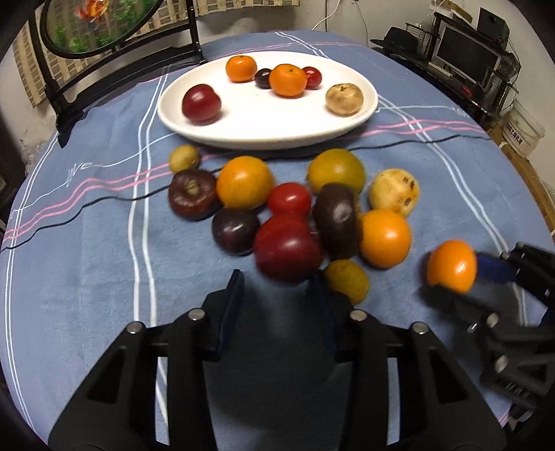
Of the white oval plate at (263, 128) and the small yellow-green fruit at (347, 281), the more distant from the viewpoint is the white oval plate.
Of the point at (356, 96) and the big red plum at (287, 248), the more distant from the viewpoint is the point at (356, 96).
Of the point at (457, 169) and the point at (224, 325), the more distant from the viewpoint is the point at (457, 169).
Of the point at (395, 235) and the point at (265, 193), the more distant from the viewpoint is the point at (265, 193).
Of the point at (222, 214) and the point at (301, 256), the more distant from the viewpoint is the point at (222, 214).
